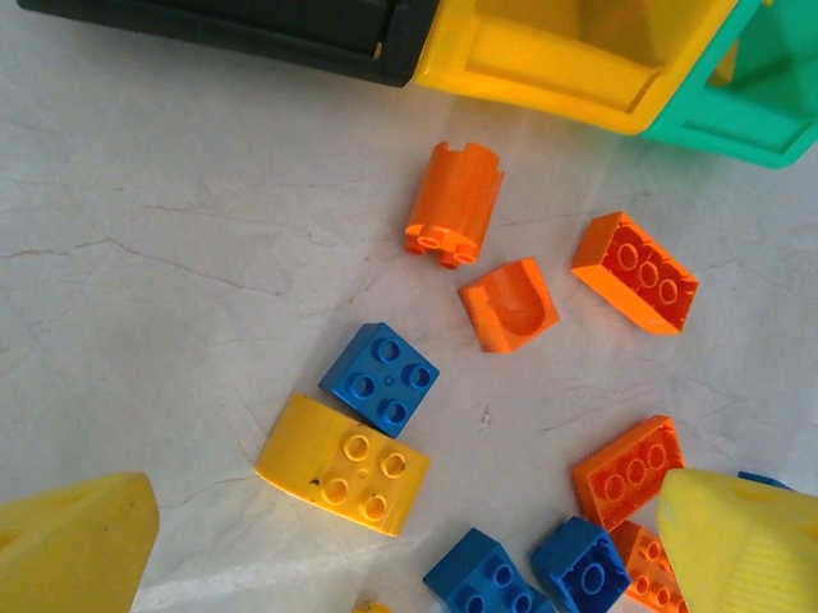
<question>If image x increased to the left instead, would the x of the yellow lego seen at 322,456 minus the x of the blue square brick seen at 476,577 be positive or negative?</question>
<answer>positive</answer>
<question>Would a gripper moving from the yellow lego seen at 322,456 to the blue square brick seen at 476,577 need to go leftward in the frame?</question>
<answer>no</answer>
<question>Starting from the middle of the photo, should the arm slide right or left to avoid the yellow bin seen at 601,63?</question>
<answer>left</answer>
